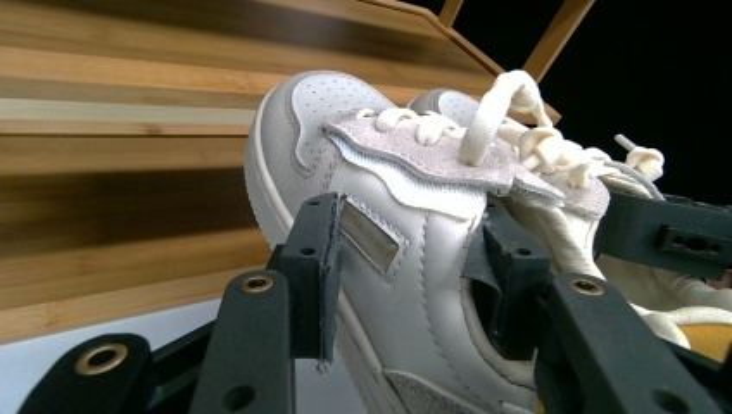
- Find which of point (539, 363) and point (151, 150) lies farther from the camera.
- Point (151, 150)
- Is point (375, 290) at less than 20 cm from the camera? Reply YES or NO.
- YES
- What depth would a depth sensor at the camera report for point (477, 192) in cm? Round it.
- 10 cm
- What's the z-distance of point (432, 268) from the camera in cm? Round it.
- 9 cm
